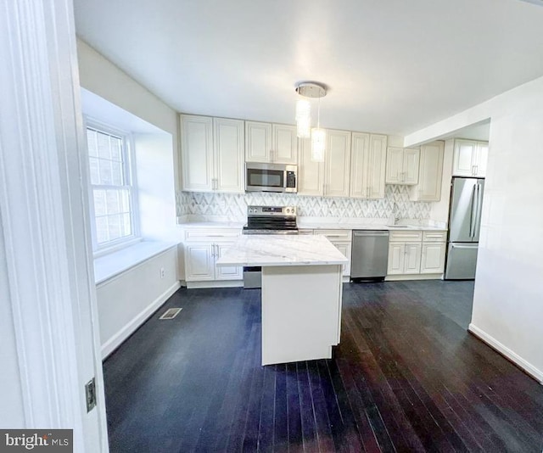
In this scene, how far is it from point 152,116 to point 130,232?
1.49 metres

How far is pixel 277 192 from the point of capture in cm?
375

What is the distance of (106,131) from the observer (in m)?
2.75

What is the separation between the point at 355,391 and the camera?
171cm

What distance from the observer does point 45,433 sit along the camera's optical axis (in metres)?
0.48

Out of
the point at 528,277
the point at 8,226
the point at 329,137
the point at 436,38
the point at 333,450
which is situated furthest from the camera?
the point at 329,137

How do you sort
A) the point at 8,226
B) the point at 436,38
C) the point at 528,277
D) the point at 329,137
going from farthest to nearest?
the point at 329,137, the point at 528,277, the point at 436,38, the point at 8,226

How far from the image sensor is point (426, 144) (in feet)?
13.3

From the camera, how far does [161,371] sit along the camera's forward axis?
6.18 ft

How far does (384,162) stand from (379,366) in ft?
10.3

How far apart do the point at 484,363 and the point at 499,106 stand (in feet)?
7.69

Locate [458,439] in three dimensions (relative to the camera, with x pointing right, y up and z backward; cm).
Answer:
(106, -121, -139)

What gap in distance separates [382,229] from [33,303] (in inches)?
157

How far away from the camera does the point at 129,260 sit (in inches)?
98.7

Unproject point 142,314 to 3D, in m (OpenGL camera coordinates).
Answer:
(-1.35, -0.92, -2.56)

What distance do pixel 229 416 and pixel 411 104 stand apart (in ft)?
10.9

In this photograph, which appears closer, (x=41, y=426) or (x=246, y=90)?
(x=41, y=426)

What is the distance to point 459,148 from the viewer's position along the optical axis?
3.89 meters

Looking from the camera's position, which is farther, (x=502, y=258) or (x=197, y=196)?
(x=197, y=196)

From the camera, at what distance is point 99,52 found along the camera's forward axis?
1.89 m

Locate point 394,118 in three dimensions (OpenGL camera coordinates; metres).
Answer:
(1.60, 1.41, -3.18)

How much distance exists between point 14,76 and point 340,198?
416 cm

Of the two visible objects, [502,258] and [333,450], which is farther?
[502,258]
